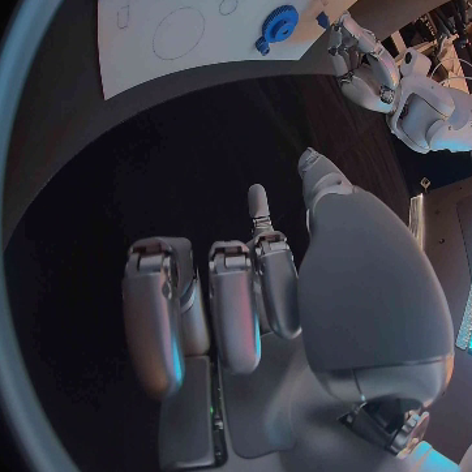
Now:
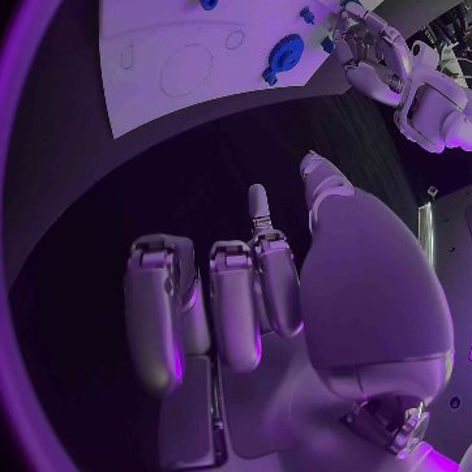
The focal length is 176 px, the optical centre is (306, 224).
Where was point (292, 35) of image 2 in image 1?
[286, 6]
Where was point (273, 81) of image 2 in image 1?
[265, 51]
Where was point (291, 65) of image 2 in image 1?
[284, 36]
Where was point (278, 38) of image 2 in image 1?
[272, 7]
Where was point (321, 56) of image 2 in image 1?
[316, 31]
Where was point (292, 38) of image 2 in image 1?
[286, 9]
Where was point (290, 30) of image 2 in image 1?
[284, 1]
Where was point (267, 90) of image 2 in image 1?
[260, 61]
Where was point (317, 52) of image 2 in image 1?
[312, 26]
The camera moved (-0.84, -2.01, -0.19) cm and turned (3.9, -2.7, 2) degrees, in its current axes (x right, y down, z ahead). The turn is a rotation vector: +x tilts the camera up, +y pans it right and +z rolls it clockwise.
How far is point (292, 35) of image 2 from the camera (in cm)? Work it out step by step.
Match in image 1: (286, 6)
Lens distortion: too large to triangulate
Depth ≈ 19.9 cm
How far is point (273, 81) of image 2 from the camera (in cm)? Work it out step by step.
Match in image 1: (265, 51)
Lens distortion: too large to triangulate
Depth ≈ 25.4 cm
